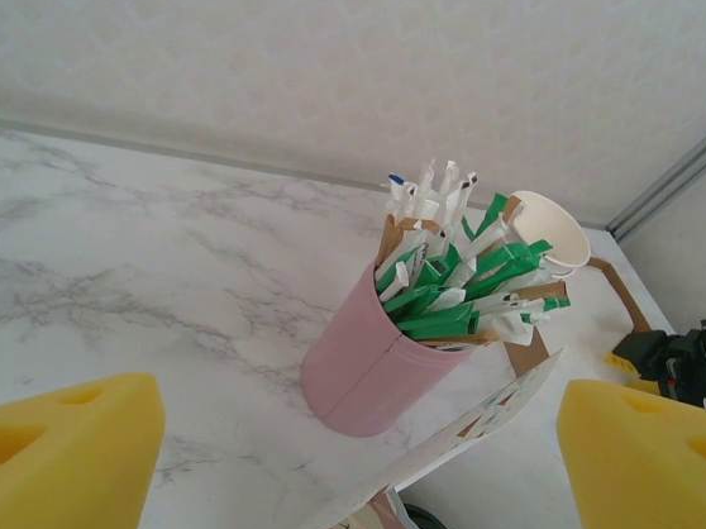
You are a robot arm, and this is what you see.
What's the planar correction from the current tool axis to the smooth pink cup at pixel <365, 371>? Right by 0.2 cm; down by 19.0 cm
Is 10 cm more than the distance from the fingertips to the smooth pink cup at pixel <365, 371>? No
